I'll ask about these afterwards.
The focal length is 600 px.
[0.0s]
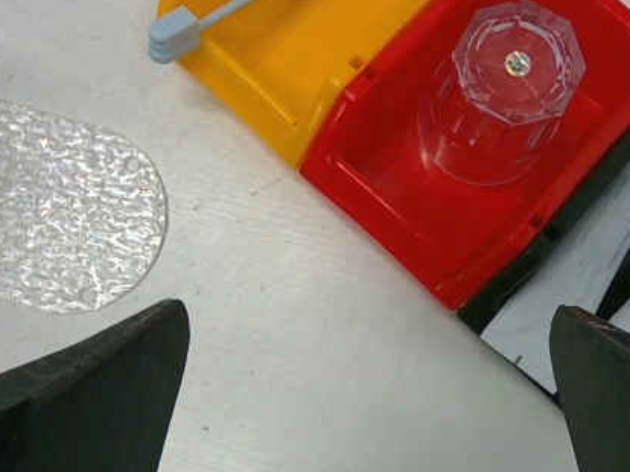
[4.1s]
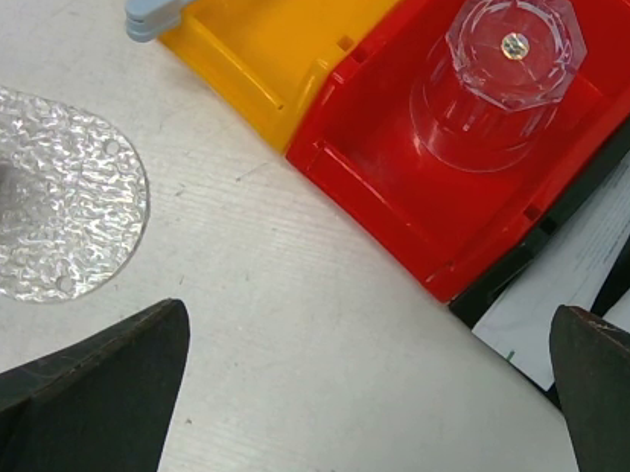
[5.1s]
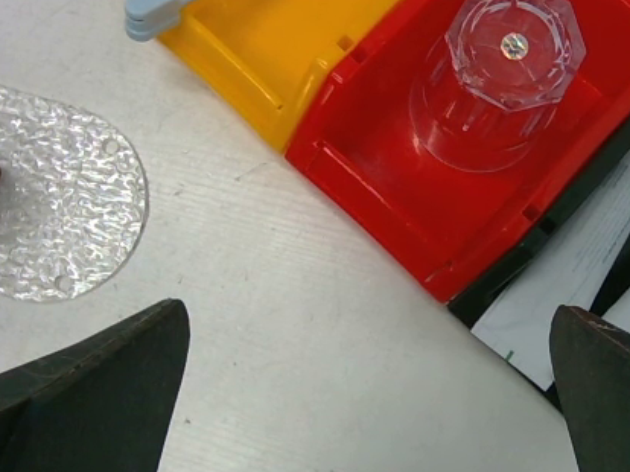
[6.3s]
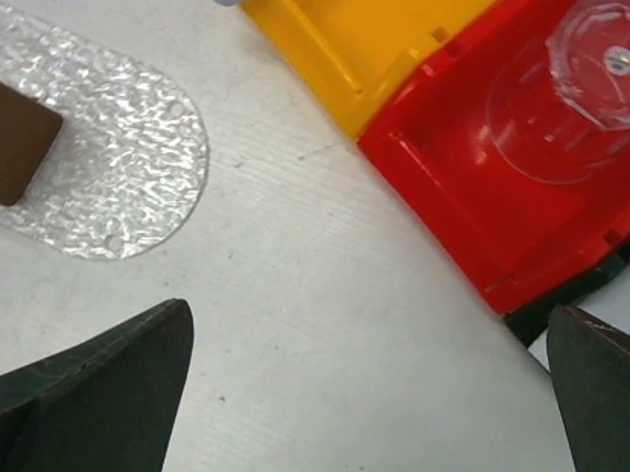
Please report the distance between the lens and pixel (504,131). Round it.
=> 0.33 m
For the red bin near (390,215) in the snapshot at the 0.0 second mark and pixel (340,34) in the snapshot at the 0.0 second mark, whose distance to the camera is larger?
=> pixel (340,34) in the snapshot at the 0.0 second mark
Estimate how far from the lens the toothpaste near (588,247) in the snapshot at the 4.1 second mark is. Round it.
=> 0.30 m
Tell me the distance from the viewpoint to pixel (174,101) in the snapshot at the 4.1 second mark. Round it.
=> 0.38 m
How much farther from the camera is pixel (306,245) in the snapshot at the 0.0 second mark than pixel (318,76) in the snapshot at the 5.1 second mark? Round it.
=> 0.08 m
